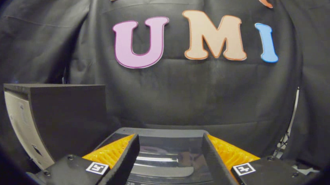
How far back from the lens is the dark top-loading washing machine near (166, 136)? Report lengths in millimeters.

430 mm.

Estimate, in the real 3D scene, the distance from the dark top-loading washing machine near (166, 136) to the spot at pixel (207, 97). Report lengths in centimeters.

29.2 cm.

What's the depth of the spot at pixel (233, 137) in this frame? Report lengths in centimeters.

59.8 cm.

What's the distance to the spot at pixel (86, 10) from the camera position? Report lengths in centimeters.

55.0 cm.

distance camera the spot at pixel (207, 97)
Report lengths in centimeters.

58.7 cm.

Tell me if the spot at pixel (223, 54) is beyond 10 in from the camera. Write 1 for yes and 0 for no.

1

